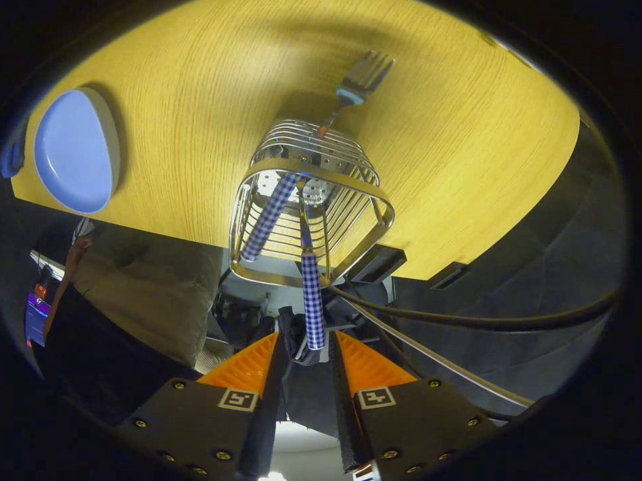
depth of the small dark box at (376, 262)
[centimetres] A rough figure will do.

30 cm.

depth of the yellow wooden table at (463, 154)
[centimetres] A rough figure will do.

17 cm.

depth of pixel (457, 262)
[centimetres] A rough figure will do.

33 cm.

depth of pixel (187, 133)
[centimetres] A rough figure will do.

15 cm.

depth of pixel (220, 134)
[centimetres] A rough figure will do.

15 cm.

